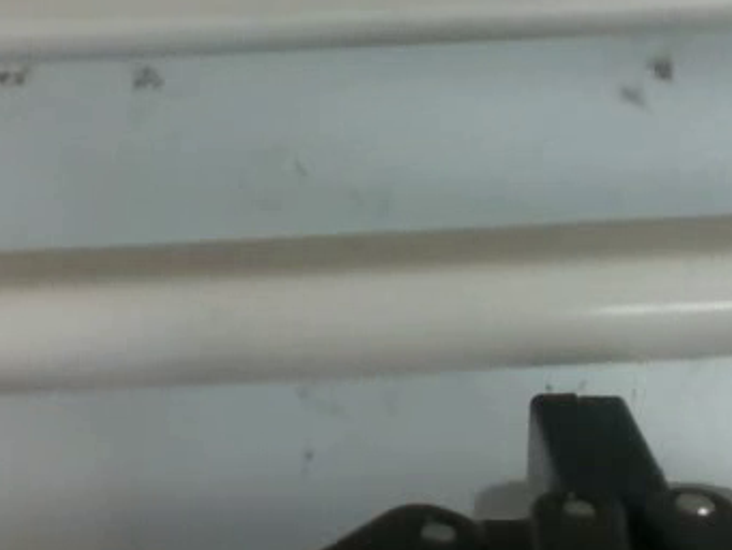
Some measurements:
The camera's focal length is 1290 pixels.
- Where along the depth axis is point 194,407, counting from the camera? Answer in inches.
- About 11.6 inches.
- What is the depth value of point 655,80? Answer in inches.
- About 12.8 inches.
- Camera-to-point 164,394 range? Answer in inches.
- About 11.7 inches.
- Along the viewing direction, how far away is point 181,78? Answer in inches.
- About 13.0 inches.
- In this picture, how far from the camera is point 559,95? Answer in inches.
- About 12.8 inches.
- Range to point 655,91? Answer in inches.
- About 12.8 inches.
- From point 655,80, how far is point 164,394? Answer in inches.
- About 5.7 inches.
